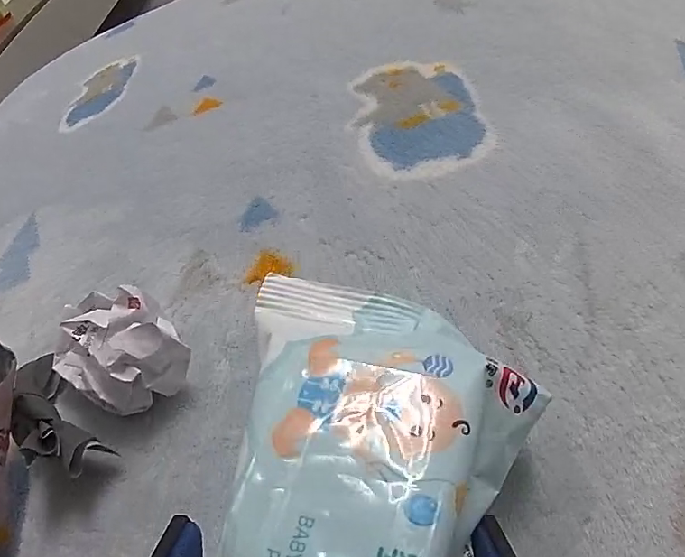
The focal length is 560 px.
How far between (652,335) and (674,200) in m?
0.060

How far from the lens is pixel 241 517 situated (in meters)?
0.096

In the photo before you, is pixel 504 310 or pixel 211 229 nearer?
pixel 504 310

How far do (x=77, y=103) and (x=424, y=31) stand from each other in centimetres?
24.0

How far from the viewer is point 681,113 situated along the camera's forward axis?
0.654 ft

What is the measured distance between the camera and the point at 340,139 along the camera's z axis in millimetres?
231

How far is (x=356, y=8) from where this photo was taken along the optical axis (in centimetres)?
32.1

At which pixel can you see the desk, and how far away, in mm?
(646, 257), 159 mm

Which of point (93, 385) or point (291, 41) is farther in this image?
point (291, 41)

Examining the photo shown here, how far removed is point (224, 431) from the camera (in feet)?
0.512

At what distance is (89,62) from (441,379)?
0.427 m

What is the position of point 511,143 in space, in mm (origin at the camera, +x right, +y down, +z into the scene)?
(64, -55, 206)

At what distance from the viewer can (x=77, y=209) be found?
258mm

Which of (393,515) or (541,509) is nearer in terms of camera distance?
(393,515)

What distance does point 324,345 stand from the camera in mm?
117

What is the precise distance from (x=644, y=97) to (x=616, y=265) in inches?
4.11

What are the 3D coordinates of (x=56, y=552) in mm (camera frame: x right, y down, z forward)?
(-92, 82, 143)

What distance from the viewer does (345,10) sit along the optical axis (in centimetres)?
32.3
